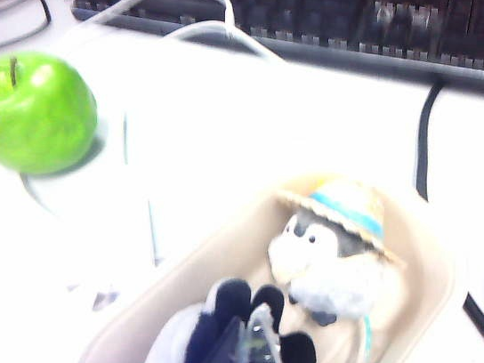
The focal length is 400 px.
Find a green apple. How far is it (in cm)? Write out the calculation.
Location: (44, 116)
Opposite edges: (44, 53), (44, 173)
Apparent span = 173 - 53 = 120 px
Actual span ~ 7.9 cm
Distance = focal length * actual span / apparent span = 400 * 7.9 / 120 = 26.3 cm
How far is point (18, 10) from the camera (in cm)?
43.7
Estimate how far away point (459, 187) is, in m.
0.27
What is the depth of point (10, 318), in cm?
22.8
